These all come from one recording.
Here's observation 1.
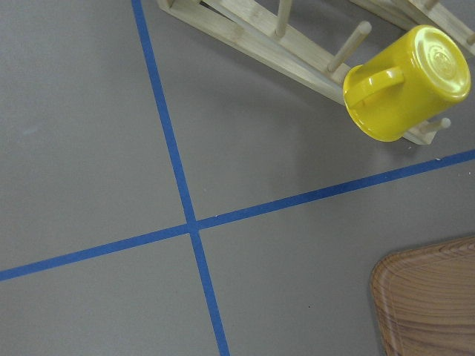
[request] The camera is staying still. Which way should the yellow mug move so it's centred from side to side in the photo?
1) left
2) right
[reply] 1) left
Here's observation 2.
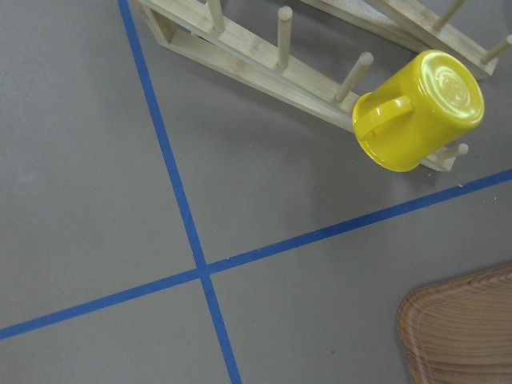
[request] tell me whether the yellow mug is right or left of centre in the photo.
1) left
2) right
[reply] 2) right
